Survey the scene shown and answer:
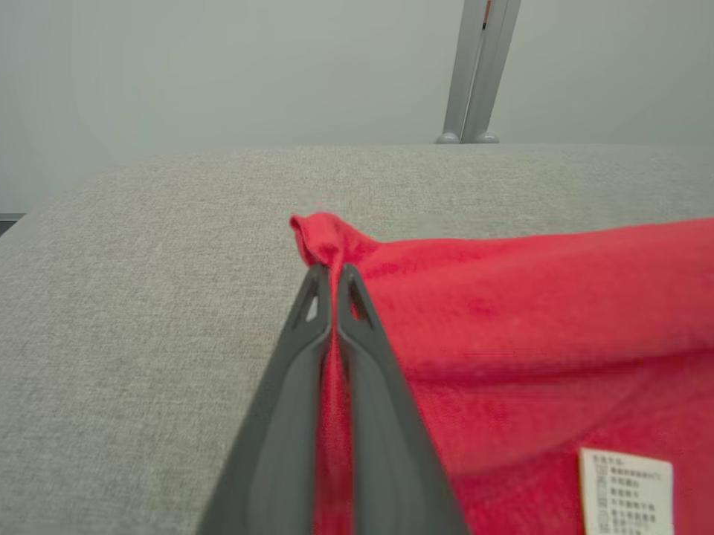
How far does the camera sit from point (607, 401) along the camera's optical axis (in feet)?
0.478

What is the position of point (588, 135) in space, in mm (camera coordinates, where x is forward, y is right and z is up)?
(610, 377, 216)

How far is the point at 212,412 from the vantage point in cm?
13.8

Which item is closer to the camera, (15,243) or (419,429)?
(419,429)

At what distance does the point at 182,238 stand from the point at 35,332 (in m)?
0.089

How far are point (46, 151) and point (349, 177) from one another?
2.281 feet

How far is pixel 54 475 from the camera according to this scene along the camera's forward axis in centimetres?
12.1

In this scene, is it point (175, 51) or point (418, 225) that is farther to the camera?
point (175, 51)

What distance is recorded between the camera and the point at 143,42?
500mm

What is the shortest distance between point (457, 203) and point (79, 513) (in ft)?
0.771

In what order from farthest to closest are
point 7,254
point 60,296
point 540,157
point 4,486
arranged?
point 540,157, point 7,254, point 60,296, point 4,486

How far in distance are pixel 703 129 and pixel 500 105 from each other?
335 millimetres

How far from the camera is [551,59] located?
53.3 cm

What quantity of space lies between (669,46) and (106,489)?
0.772 metres

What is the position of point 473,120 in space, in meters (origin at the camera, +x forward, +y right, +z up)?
(0.599, 0.189, 0.241)

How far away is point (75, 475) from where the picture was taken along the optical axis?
0.398 feet

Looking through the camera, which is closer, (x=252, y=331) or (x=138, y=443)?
(x=138, y=443)

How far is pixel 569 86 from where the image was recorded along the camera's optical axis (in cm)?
56.0

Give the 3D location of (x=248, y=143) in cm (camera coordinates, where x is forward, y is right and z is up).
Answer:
(61.6, -19.0, 22.1)

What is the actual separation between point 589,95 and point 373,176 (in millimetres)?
499

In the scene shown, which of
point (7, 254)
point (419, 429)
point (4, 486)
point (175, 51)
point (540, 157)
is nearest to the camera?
point (419, 429)

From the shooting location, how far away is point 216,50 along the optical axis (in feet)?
1.687

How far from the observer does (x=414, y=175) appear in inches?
10.48
